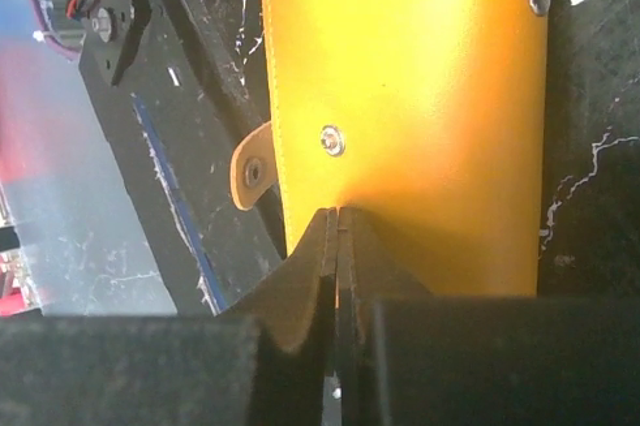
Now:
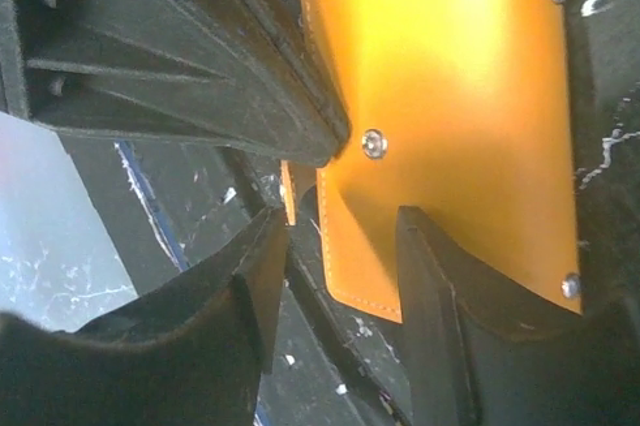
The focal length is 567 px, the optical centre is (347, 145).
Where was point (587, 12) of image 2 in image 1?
[575, 0]
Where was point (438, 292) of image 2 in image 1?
on the gripper
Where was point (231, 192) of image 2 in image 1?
hidden
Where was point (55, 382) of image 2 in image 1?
on the gripper
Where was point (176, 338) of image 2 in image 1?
on the gripper
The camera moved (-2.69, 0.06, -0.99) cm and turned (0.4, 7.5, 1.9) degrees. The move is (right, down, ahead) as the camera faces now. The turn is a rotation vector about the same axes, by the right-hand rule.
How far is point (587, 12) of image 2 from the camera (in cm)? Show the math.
Match in image 1: (575, 0)
Lens distortion: small
Corrected for the turn = (575, 0) rotated by (-0.4, -7.5, -1.9) degrees = (488, 4)
Shift in x = 488 - 587 = -99 px
Pixels from centre = 488 - 347 = 141 px
Depth = (focal length * move right - pixels from centre * move ahead) / shift = (567 * (-2.69) - 141 * (-0.99)) / (-99) = (-1525.23 - (-139.59)) / (-99) = -1385.64 / (-99) = 14.0 cm
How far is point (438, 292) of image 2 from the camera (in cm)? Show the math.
Match in image 1: it moves with the camera, so can't triangulate
Depth ~ 8.7 cm
